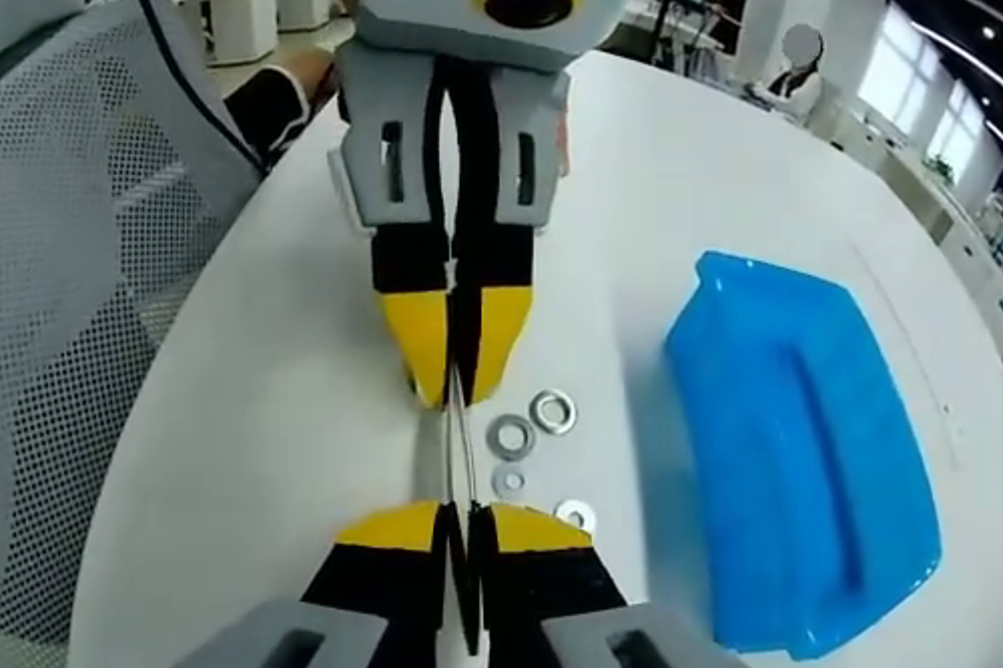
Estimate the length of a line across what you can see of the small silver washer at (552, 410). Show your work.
Actual size: about 2.0 cm
Edge pixels: (537, 395), (571, 429)
Size in the image = sqrt((571 - 537)^2 + (429 - 395)^2) = 48 px
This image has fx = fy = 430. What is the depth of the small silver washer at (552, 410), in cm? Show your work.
Depth = focal length * actual size / size in the image = 430 * 2.0 / 48 = 17.9 cm
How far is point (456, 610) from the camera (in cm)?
11.4
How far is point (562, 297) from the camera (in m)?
0.211
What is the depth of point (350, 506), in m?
0.132
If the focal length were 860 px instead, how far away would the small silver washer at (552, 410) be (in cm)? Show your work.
Depth = focal length * actual size / size in the image = 860 * 2.0 / 48 = 35.8 cm
